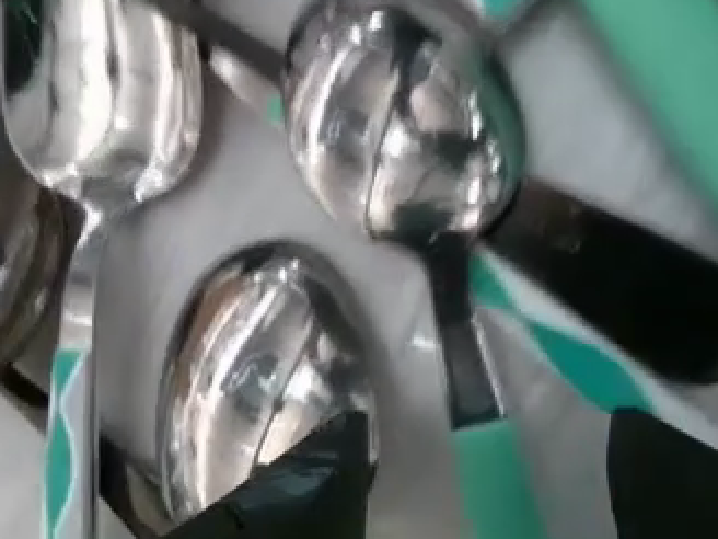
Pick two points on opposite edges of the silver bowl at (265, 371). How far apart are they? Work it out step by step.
True size: about 3.8 cm
Edge pixels: (159, 415), (342, 311)
Apparent size = sqrt((342 - 159)^2 + (415 - 311)^2) = 210 px
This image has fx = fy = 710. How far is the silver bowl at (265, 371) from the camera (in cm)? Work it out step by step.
Depth = focal length * true size / apparent size = 710 * 3.8 / 210 = 12.8 cm
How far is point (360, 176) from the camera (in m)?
0.115
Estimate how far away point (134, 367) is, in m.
0.134
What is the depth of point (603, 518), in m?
0.112
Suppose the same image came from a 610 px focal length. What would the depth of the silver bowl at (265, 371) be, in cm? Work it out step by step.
Depth = focal length * true size / apparent size = 610 * 3.8 / 210 = 11.0 cm
